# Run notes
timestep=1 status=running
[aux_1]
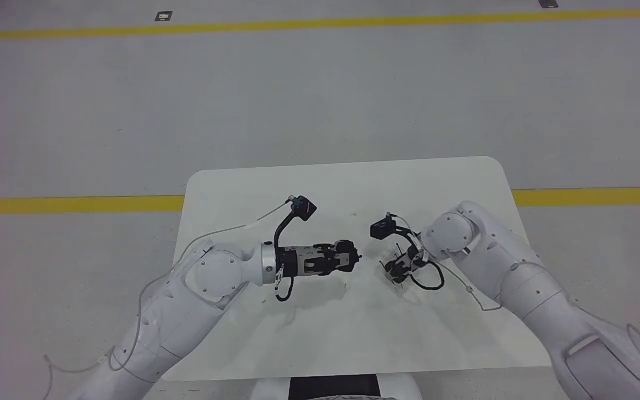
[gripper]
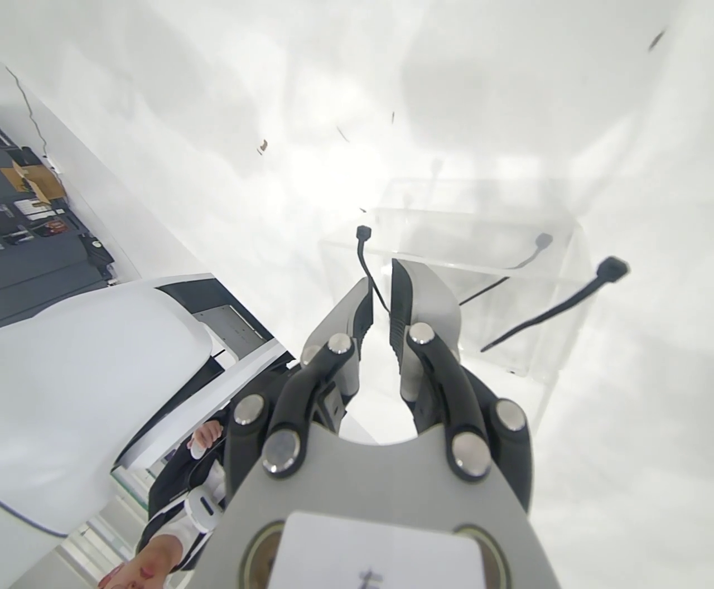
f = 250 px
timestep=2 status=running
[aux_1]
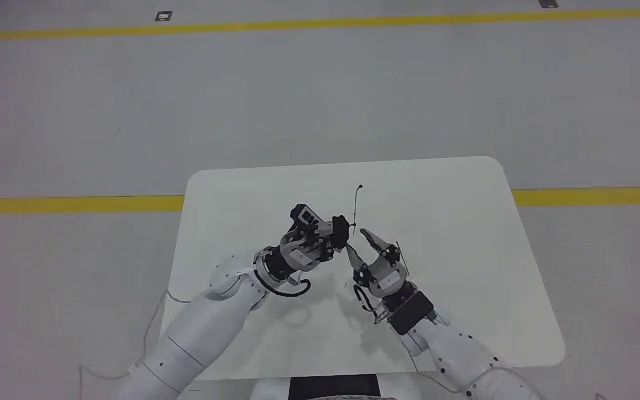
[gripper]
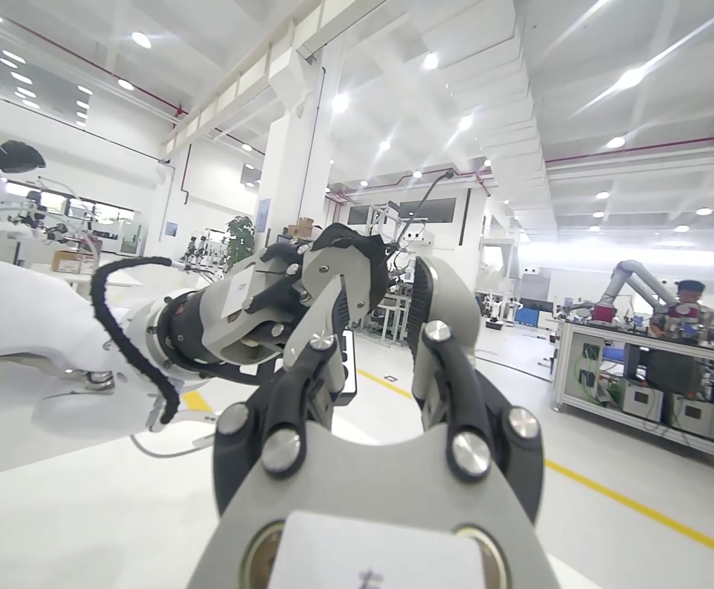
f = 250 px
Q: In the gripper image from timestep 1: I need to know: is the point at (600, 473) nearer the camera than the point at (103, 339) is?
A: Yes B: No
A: A
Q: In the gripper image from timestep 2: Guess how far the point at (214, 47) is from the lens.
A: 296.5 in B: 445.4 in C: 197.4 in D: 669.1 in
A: C
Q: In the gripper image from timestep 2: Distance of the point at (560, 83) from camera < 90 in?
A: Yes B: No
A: B
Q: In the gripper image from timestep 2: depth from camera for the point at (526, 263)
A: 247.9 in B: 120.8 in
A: A
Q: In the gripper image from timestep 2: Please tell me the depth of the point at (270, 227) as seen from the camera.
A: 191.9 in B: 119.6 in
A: A
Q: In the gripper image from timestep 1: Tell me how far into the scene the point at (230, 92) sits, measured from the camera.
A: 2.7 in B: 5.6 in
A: B
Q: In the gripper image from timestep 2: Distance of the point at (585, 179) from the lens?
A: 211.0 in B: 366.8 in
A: A
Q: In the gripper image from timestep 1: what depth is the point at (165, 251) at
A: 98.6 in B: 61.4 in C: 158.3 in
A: A
